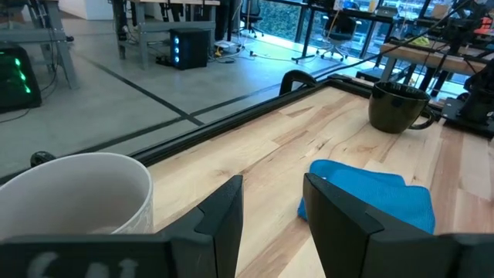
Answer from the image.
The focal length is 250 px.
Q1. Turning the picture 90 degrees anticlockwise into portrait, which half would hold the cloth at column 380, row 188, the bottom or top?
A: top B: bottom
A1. A

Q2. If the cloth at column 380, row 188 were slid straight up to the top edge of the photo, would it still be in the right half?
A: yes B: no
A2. A

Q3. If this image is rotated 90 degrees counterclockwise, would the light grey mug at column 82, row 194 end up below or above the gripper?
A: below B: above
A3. A

